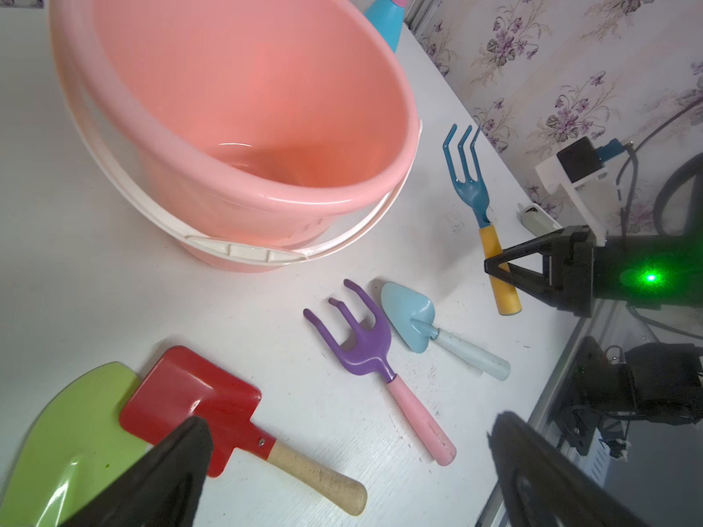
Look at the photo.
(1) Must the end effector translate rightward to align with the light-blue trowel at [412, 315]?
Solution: Yes
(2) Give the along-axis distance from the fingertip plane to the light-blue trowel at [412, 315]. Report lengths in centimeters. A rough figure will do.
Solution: About 24 centimeters
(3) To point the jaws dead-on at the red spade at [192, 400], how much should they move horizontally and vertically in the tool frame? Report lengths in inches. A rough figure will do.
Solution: 5 inches to the left, 5 inches down
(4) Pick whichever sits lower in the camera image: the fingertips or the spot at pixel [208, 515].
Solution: The spot at pixel [208, 515]
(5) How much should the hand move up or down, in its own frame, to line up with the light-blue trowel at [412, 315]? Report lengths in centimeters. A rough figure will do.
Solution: 14 centimeters down
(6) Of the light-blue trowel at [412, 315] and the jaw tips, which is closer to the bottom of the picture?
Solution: The jaw tips
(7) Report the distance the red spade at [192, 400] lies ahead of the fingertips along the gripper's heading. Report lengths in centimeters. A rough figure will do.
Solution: About 11 centimeters
